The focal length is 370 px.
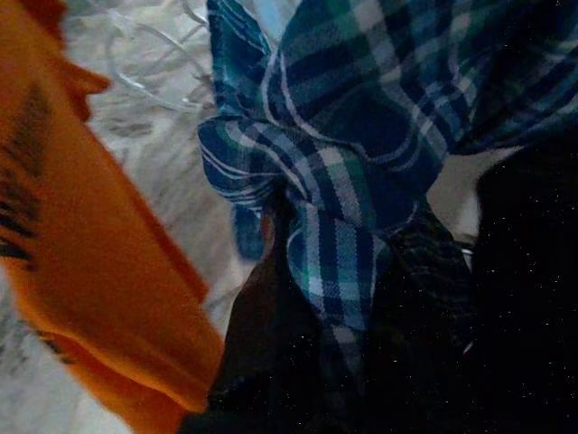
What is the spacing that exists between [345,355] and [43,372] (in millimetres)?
934

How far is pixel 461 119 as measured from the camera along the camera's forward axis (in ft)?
0.21

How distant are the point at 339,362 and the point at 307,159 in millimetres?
31

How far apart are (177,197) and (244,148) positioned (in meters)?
0.95

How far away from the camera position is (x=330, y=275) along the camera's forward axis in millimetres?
55

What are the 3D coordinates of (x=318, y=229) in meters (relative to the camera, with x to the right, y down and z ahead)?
(0.005, 0.002, 0.056)

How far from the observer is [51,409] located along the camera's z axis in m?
0.72

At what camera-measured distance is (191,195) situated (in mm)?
974

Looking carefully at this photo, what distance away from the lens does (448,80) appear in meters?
0.06

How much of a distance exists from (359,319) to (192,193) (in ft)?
3.15

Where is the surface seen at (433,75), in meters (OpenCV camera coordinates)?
(0.024, -0.023, 0.060)

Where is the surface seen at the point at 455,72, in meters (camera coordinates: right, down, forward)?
(0.028, -0.023, 0.061)

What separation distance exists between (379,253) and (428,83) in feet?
0.10

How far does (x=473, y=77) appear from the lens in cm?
6.2

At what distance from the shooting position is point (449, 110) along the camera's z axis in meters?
0.06

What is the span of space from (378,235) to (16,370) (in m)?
0.98

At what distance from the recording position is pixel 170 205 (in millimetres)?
965

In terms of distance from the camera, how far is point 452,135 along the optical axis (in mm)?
63
